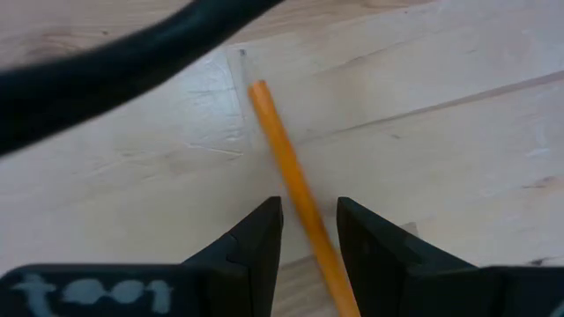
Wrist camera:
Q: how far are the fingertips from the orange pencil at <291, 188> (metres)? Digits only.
0.012
